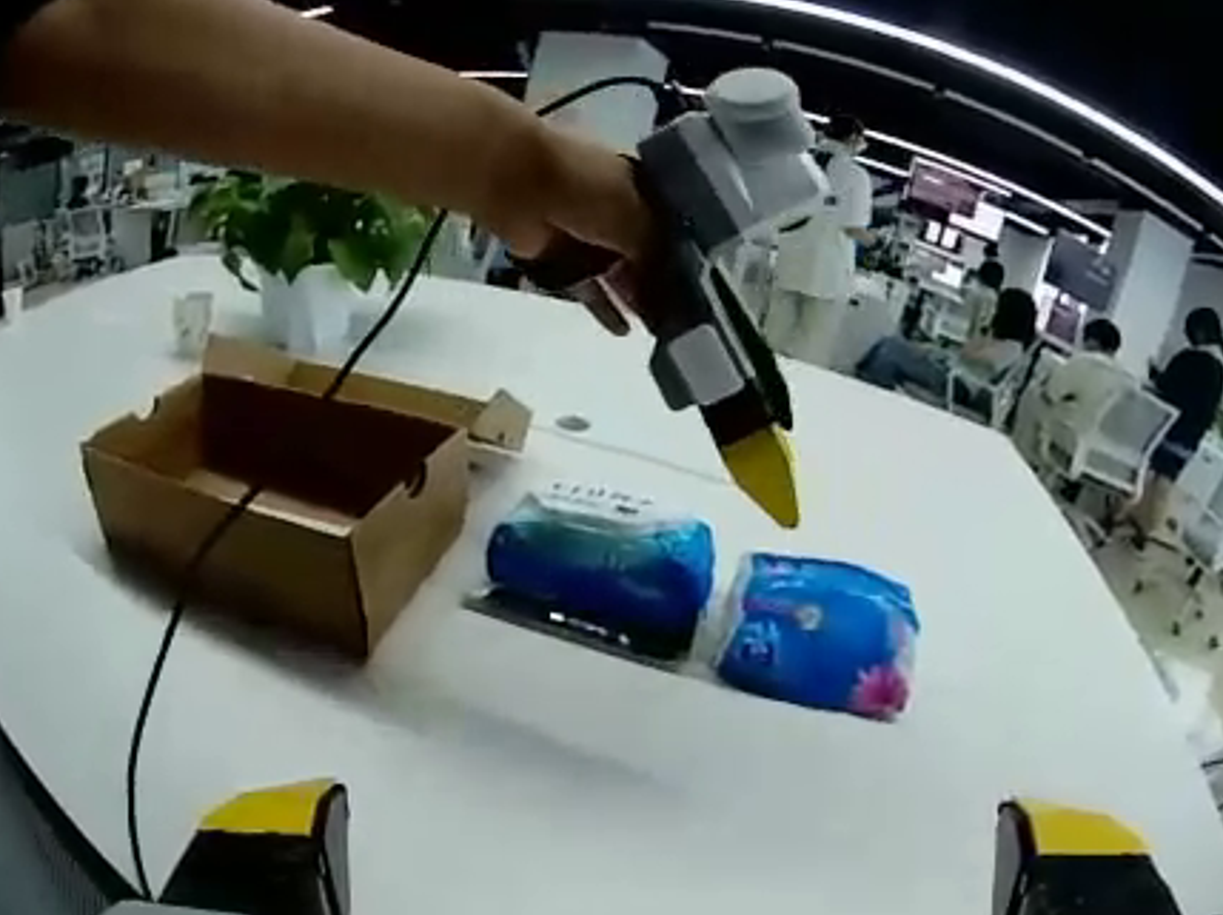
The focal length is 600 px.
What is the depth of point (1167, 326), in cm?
461.1
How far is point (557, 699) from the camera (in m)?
0.339
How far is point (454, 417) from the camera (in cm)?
56.0
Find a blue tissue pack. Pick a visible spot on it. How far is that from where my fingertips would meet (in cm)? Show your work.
Where the fingertips would meet: at (718, 767), depth ≈ 12.8 cm
Blue tissue pack: at (819, 631), depth ≈ 37.2 cm
Ahead = object depth − fingertip depth = 37.2 − 12.8 = 24.4 cm
Right of the fingertips ≈ 8.5 cm
Down from the fingertips ≈ 1.5 cm
Distance = √(ahead² + right² + down²) = √(24.4² + 8.5² + 1.5²) = 25.9 cm
